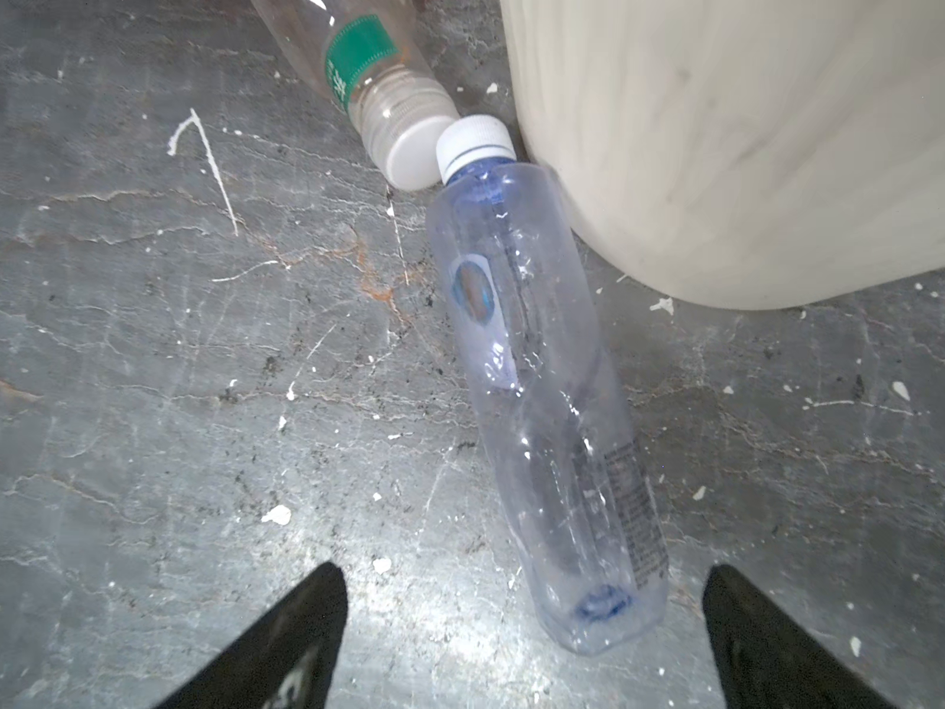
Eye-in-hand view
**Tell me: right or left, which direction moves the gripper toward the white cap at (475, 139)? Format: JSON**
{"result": "left"}

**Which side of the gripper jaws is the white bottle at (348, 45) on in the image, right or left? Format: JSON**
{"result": "left"}

